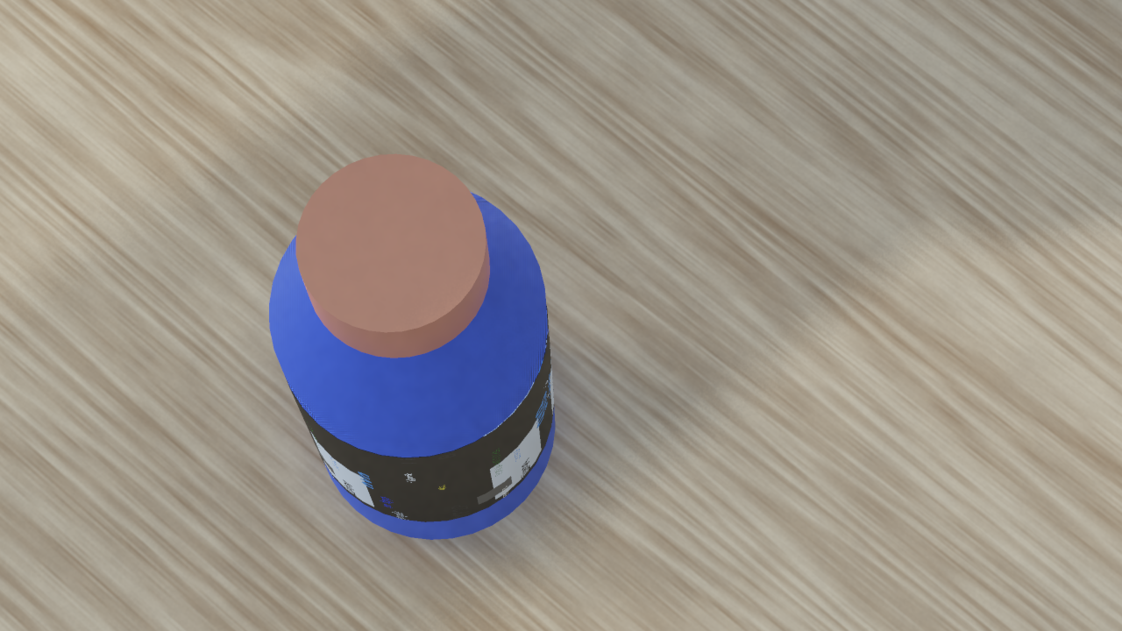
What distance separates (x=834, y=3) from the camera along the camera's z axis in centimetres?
48.4

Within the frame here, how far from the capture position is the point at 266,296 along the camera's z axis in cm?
46.5

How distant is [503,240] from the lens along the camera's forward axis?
38.2 cm

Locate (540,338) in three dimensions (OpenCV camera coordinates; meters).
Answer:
(-0.003, 0.004, 0.385)

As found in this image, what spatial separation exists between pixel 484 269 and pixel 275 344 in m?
0.046

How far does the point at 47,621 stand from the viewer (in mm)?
444

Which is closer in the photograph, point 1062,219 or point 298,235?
point 298,235

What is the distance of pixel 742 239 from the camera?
0.467 m

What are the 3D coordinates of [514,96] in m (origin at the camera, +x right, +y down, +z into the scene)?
(-0.010, -0.046, 0.478)

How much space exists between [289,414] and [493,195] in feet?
0.203

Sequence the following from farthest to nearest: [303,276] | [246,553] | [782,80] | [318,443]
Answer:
[782,80], [246,553], [318,443], [303,276]

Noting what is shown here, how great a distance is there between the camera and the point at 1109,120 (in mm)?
474

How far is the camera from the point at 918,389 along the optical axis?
1.496 ft

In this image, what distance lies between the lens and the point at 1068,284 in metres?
0.462

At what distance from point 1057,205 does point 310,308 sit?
0.570ft

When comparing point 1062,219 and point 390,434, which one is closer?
point 390,434

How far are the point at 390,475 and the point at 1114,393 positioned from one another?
0.151 metres
